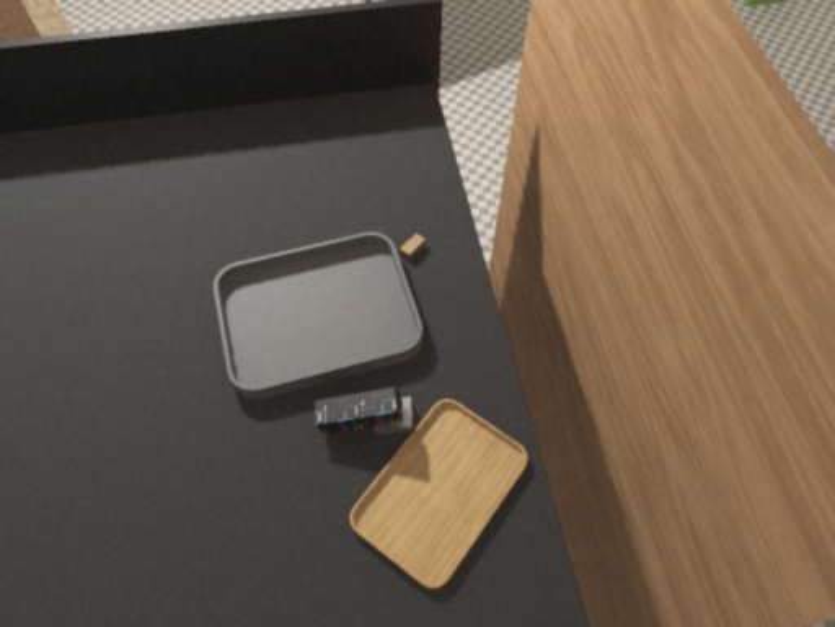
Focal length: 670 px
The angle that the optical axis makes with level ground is 58 degrees.
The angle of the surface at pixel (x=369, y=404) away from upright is 75 degrees.
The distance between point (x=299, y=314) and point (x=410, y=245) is 9.3 in.
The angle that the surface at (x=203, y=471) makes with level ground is 0 degrees.
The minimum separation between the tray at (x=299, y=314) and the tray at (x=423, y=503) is 3.7 in.
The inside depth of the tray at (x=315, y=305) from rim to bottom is 1.1 in.
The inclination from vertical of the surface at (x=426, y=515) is 90 degrees.
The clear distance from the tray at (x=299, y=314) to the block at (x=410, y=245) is 0.4 in.
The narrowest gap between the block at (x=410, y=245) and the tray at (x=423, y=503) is 11.3 in.
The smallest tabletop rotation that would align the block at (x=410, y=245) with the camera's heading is 39 degrees.
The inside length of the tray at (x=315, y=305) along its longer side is 12.1 in.
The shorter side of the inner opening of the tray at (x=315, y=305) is 9.5 in.
